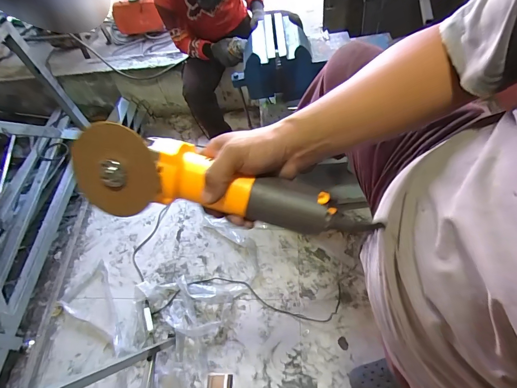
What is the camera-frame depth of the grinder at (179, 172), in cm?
36.3
